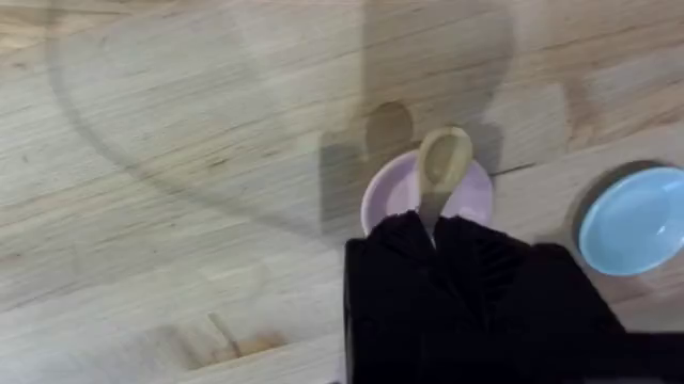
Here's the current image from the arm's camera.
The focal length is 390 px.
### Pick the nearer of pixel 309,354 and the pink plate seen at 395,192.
Looks like the pink plate seen at 395,192.

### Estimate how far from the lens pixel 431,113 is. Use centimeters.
Approximately 21.8 centimeters.

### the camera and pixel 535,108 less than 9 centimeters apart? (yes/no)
no

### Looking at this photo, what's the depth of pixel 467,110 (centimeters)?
Around 21.9 centimeters.

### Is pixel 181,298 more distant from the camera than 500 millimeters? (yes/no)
no

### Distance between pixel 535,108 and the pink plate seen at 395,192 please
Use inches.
It's about 3.6 inches.

